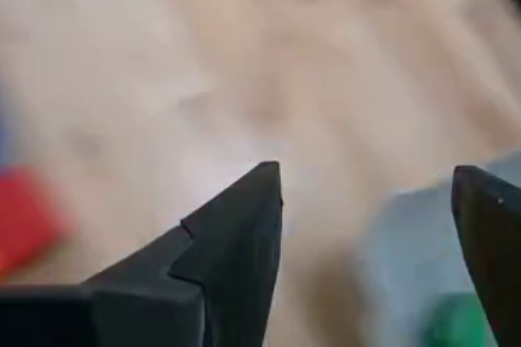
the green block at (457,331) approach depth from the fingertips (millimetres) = 79
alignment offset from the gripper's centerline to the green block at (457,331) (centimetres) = right 5, down 13
